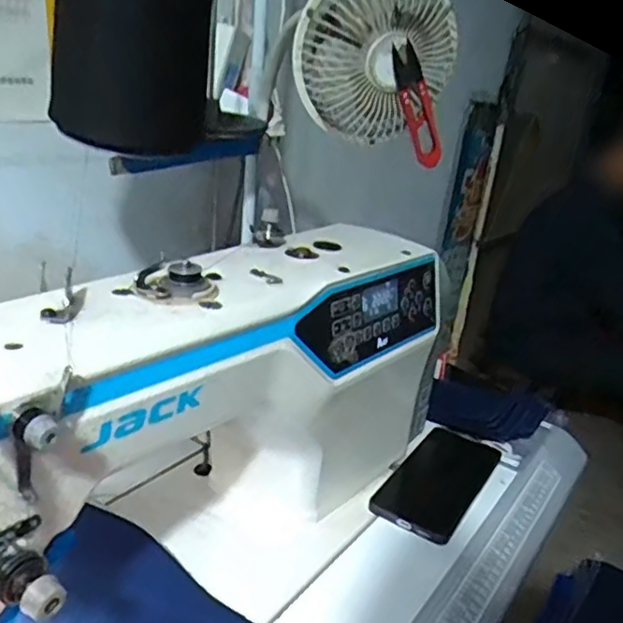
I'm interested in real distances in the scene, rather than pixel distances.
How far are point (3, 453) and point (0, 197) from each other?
1.793 ft

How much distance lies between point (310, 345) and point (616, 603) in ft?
1.964

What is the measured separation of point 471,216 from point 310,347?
1686mm

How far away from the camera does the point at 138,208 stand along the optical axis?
3.093 feet

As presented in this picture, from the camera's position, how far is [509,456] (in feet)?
2.233

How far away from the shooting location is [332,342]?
452 mm

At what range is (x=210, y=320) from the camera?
14.24 inches

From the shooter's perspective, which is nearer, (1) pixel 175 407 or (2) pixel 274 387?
(1) pixel 175 407

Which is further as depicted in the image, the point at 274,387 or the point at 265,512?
the point at 265,512

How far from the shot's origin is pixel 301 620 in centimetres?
50.5

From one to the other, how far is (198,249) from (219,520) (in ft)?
1.910

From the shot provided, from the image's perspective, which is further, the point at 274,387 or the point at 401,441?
the point at 401,441

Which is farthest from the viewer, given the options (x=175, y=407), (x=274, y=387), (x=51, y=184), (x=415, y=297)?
(x=51, y=184)

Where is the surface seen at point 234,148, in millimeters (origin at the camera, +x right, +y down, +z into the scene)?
(-78, -165, 634)

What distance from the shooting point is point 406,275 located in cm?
51.9

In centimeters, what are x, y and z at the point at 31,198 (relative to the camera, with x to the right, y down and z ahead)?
(-34.0, -13.7, 76.1)

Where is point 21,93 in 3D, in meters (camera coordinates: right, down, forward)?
(-0.340, -0.255, 0.732)

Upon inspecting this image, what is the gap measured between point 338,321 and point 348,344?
0.071ft

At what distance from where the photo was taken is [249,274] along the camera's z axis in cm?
42.8

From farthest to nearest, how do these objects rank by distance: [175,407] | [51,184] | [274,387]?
[51,184]
[274,387]
[175,407]

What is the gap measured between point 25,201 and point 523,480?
25.60 inches

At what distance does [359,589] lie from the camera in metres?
0.515

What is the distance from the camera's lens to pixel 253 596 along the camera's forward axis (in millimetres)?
520
